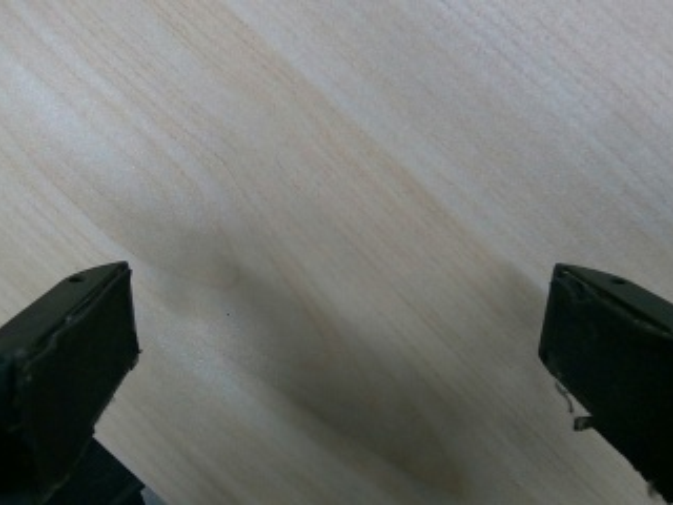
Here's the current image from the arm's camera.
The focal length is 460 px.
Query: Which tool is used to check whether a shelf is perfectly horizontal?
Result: A spirit level
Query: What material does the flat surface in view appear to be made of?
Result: Wood or wood-effect laminate
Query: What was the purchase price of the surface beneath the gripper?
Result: The photo cannot show that.
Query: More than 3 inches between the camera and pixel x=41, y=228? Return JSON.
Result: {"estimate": true}
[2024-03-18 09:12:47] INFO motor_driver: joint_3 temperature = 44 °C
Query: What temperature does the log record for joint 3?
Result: 44 °C
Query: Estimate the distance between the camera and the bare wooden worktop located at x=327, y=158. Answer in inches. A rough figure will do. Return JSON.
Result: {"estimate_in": 4}
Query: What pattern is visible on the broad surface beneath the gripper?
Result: It bears fine grain lines running diagonally from the upper left towards the lower right.
